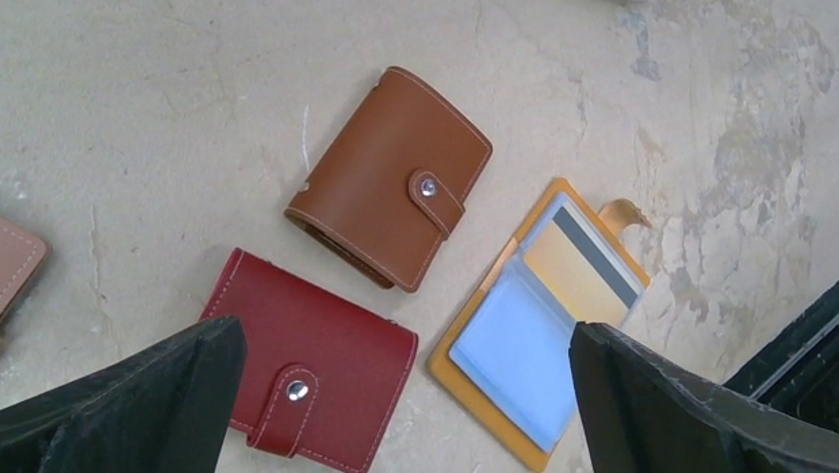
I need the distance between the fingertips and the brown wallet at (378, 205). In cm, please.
16.2
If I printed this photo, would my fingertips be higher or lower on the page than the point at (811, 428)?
higher
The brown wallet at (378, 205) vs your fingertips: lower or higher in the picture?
higher
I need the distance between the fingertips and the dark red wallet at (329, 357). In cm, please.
14.3
